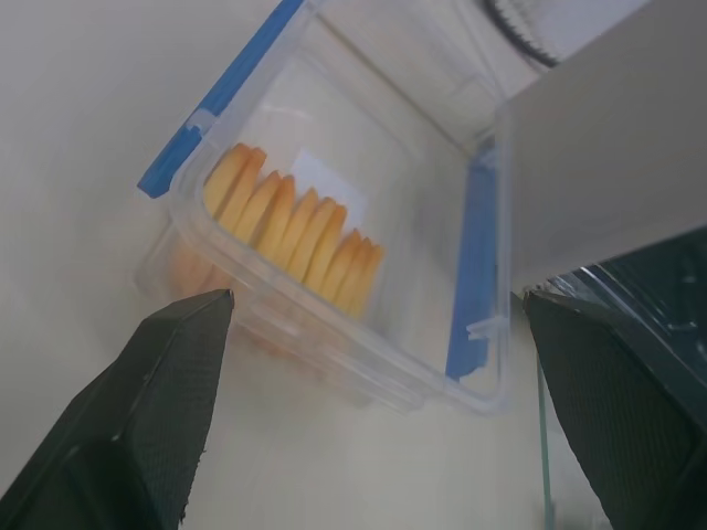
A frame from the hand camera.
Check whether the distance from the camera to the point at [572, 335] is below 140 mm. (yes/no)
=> Yes
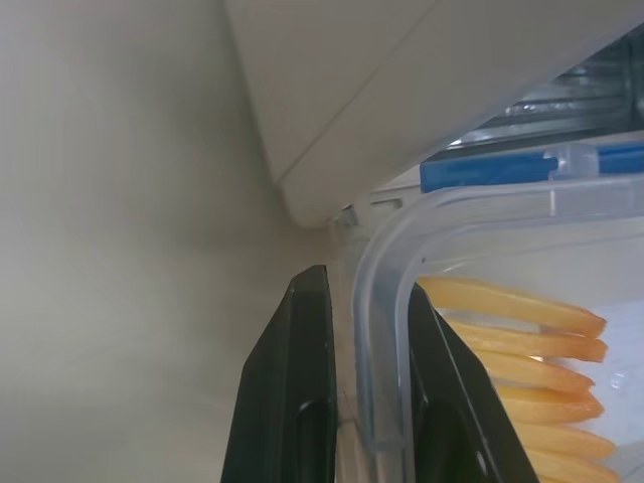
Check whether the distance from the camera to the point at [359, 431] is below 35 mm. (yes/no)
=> No
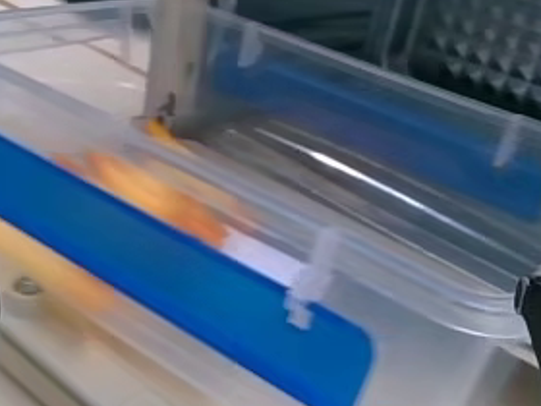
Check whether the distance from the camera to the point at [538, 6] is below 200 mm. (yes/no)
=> No
